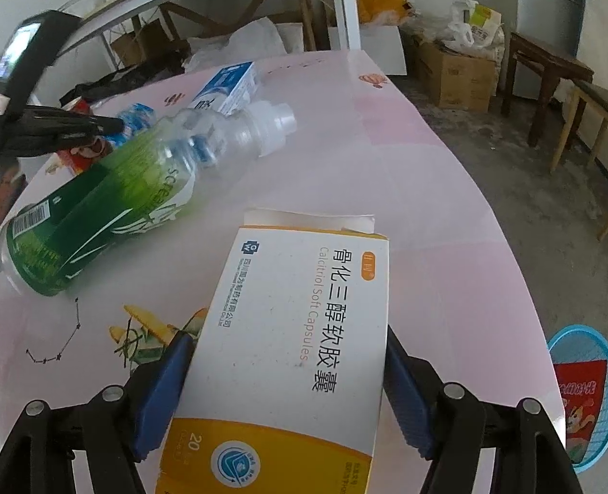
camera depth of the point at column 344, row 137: 235 mm
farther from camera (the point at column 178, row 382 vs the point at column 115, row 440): the point at column 178, row 382
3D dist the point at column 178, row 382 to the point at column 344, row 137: 217 mm
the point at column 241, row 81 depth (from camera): 281 mm
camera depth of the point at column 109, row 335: 144 mm
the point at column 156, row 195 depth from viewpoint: 151 mm
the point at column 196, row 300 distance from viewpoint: 154 mm
